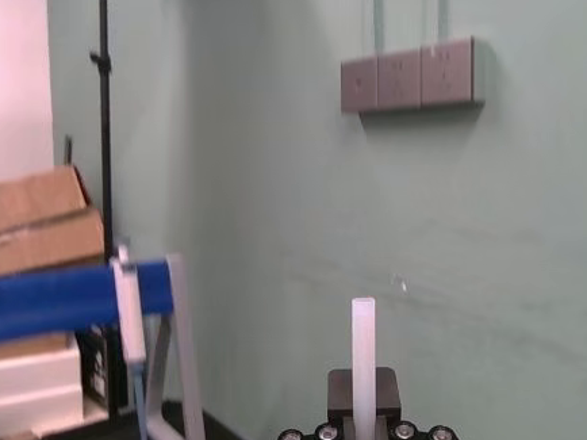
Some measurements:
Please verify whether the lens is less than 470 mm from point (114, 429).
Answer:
no
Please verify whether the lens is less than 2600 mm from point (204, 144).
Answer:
yes
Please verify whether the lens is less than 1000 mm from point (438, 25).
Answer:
yes
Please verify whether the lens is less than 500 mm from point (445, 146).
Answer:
no
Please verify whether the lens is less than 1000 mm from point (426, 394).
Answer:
yes
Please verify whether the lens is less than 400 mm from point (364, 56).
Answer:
no
